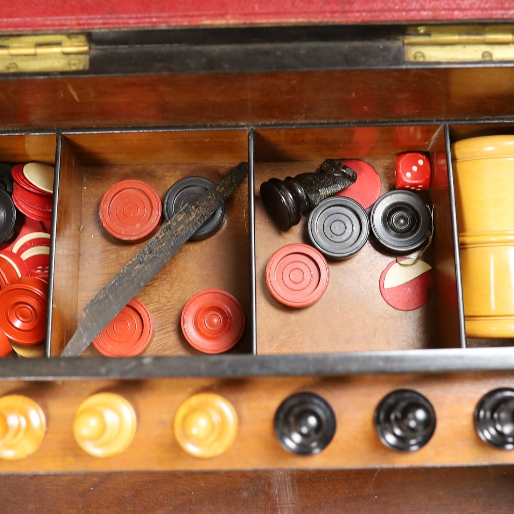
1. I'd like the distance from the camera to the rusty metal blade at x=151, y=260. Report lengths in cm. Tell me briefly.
The z-distance from the camera to the rusty metal blade at x=151, y=260 is 33.9 cm.
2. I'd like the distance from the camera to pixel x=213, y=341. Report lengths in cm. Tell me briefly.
The z-distance from the camera to pixel x=213, y=341 is 34.8 cm.
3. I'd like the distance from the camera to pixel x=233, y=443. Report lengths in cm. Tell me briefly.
The z-distance from the camera to pixel x=233, y=443 is 28.1 cm.
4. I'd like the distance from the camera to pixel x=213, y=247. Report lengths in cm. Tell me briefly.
The z-distance from the camera to pixel x=213, y=247 is 36.3 cm.
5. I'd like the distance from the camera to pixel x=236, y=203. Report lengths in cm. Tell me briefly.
The z-distance from the camera to pixel x=236, y=203 is 36.7 cm.
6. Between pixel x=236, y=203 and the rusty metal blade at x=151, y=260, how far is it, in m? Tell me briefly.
Going straight from the rusty metal blade at x=151, y=260 to pixel x=236, y=203 covers 0.052 m.
